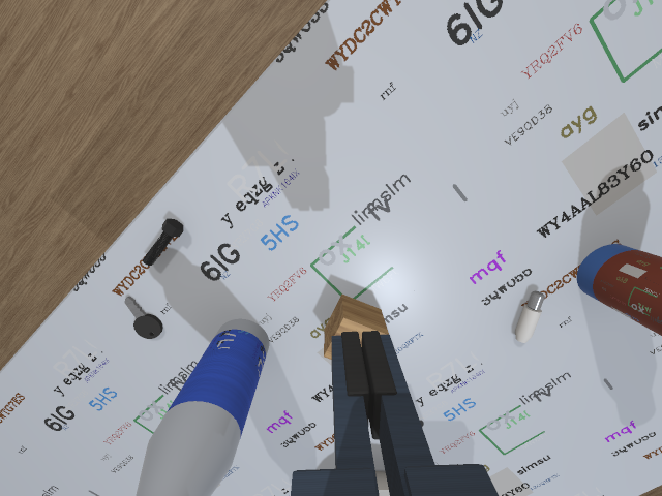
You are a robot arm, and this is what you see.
What's the distance to the bolt @ (163,240) from the camera position?
Answer:
Somewhere near 21.0 centimetres.
What's the camera's distance to point (485,417)?
Answer:
Roughly 27.8 centimetres from the viewpoint.
Which is closer: the cube @ (352,320), the bottle @ (206,415)?
Answer:
The bottle is nearer the lens.
farther from camera: point (121,174) than the plug @ (530,317)?
Answer:
yes
Say whether the key @ (144,320) is located less than 40 centimetres from the camera that shot this.
Answer:
yes
How far back from the lens is point (537,337)?
Answer:
Maybe 24.9 centimetres.
Now determine: point (134,327) or point (487,75), which is farther from the camera?
Answer:
It's point (134,327).
Distance of point (198,365) from the lens?
Answer:
Depth: 19.7 centimetres.
